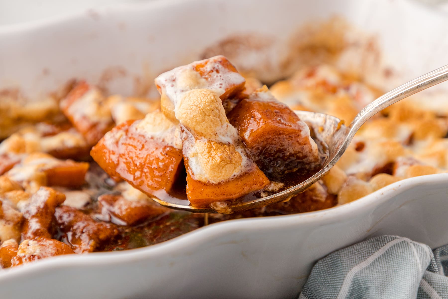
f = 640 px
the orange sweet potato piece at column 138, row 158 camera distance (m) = 0.25
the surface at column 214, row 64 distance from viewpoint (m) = 0.26
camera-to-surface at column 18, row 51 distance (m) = 0.34
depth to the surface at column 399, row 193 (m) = 0.23
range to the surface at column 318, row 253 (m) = 0.24
